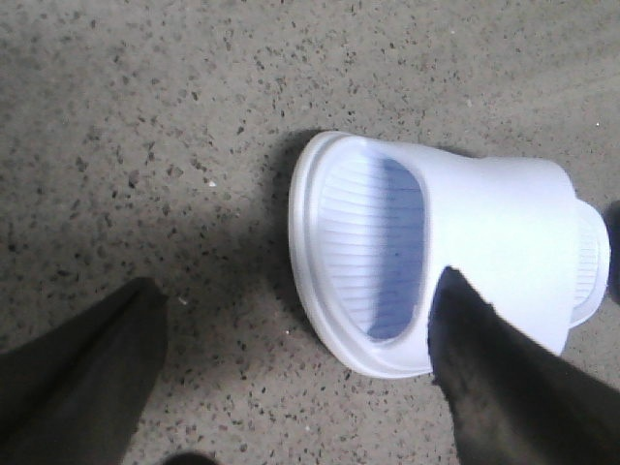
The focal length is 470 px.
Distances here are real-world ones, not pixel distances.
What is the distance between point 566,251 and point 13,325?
200 millimetres

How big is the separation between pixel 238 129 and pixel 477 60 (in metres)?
0.169

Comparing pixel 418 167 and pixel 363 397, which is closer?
pixel 418 167

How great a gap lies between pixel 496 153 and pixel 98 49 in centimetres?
22.1

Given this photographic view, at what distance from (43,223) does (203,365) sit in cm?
7.0

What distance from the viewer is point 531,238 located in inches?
7.56

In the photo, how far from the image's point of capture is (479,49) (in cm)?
28.3

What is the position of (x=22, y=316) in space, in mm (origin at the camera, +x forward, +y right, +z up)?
(137, -82, -30)

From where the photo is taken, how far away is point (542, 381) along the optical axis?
0.074 m

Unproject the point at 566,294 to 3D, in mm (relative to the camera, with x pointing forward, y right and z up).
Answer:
(199, 106, -34)

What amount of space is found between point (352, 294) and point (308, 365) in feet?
0.121

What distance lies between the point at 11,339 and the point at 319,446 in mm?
120

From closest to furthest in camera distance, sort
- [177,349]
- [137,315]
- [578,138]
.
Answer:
[137,315] < [177,349] < [578,138]

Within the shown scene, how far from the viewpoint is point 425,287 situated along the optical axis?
7.01 inches

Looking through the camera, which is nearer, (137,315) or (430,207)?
(137,315)

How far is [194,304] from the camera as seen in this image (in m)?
0.167

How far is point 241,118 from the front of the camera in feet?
0.608

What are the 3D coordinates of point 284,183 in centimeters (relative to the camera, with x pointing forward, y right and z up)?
(19.5, -1.1, 1.1)

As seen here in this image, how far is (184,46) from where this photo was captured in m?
0.174

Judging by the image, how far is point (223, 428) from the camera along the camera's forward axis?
16.9 cm

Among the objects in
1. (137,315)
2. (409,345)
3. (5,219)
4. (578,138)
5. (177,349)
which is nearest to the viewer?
(137,315)

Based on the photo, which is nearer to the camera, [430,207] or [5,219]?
[5,219]

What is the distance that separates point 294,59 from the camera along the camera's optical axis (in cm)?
20.3
